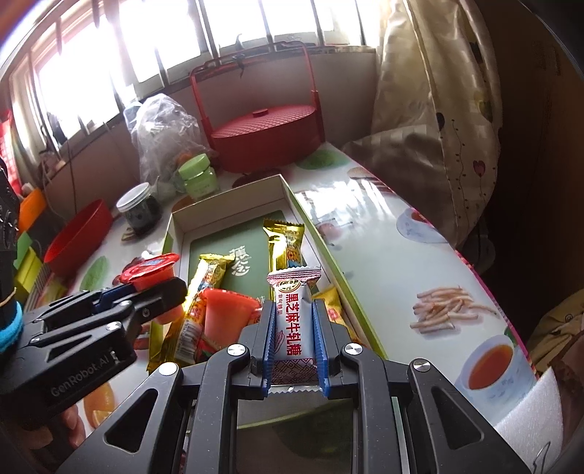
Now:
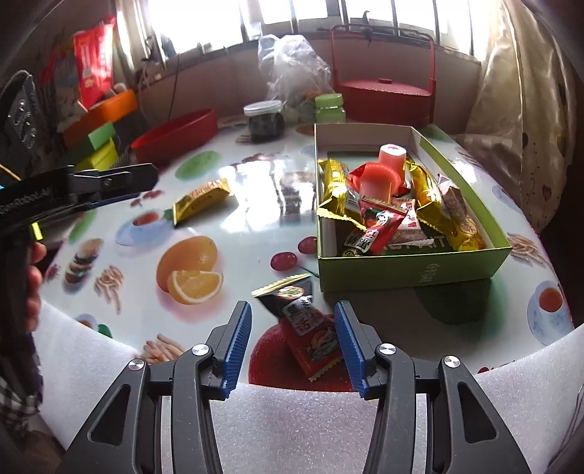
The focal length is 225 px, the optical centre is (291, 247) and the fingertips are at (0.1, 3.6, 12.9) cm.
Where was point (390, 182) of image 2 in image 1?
[234, 308]
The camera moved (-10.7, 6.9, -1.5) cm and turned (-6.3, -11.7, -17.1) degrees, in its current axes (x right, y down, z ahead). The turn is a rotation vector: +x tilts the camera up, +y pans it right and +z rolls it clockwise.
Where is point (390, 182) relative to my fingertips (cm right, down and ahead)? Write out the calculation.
Match in image 1: (234, 308)
Lens distortion: too large to triangulate
Estimated depth ≈ 17.3 cm
Right of the camera ≈ 8.4 cm
Down from the camera ≈ -5.6 cm
Offset = (right, down, depth) - fingertips = (8.4, -5.6, 17.3) - (0.1, 3.6, 12.9) = (8.3, -9.2, 4.4) cm
Between the fingers? no
